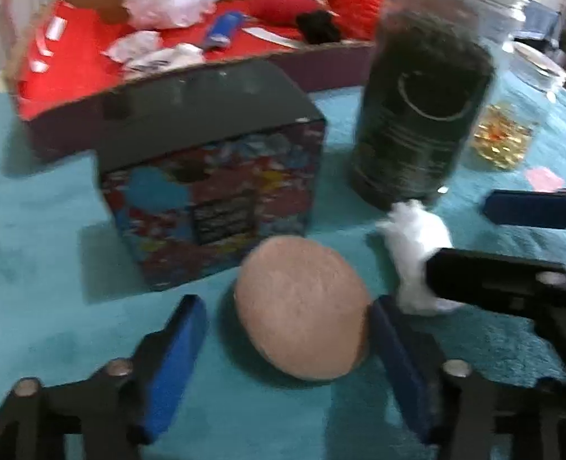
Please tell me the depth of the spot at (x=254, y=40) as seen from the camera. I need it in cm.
27.0

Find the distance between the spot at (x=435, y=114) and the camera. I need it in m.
0.115

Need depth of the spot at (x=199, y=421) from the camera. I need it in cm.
9.9

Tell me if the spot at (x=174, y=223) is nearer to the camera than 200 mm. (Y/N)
Y

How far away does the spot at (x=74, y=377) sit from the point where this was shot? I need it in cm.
10.1

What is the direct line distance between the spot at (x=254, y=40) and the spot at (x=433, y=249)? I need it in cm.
24.4

